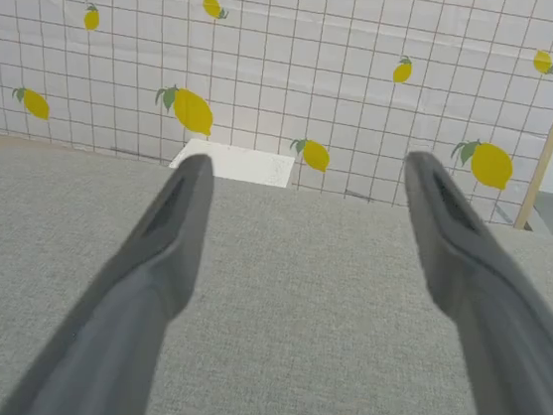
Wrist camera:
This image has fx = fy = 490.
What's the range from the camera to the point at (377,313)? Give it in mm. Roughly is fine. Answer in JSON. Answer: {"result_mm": 340}
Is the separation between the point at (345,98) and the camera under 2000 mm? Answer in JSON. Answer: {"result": true}
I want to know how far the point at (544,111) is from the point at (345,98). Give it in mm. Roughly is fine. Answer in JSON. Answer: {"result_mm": 362}
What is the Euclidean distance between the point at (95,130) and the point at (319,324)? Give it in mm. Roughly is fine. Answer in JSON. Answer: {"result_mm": 868}
